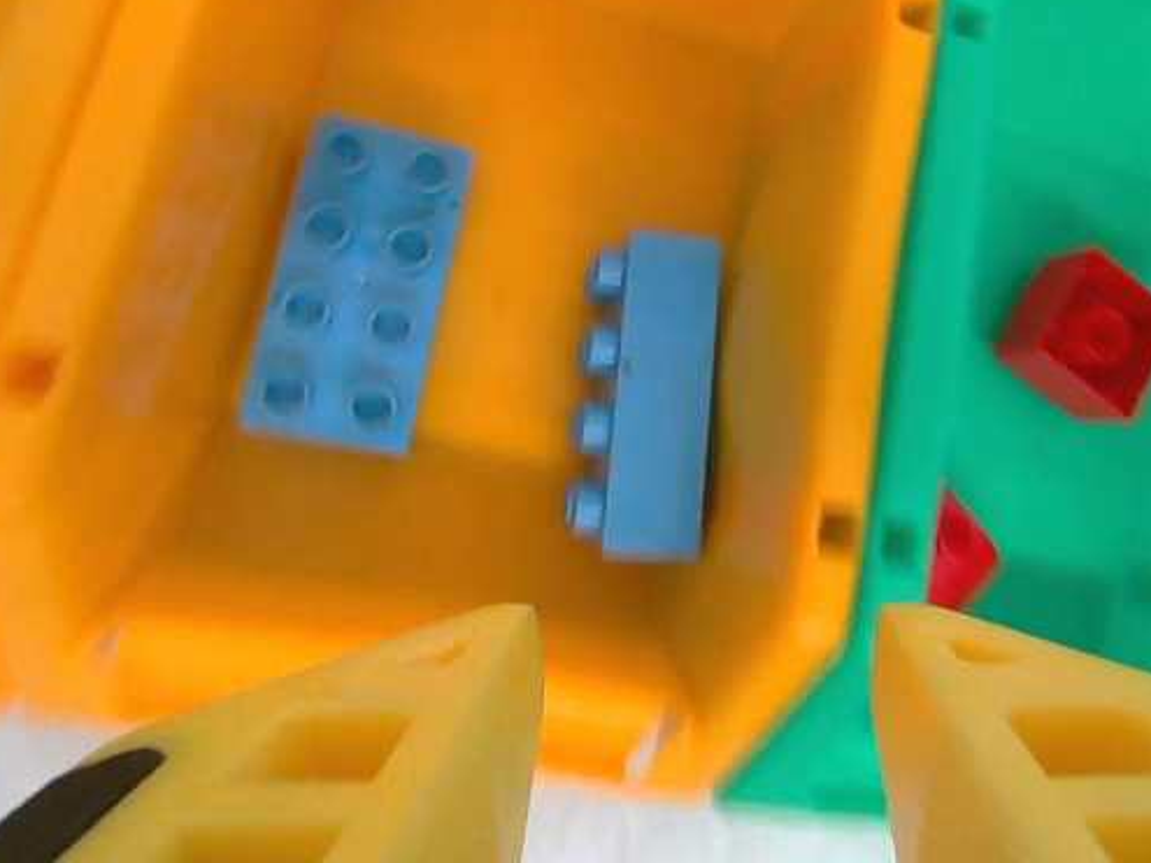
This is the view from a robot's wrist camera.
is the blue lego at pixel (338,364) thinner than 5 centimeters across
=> Yes.
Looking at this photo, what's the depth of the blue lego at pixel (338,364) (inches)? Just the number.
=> 6.9
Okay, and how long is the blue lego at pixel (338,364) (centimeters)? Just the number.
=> 6.3
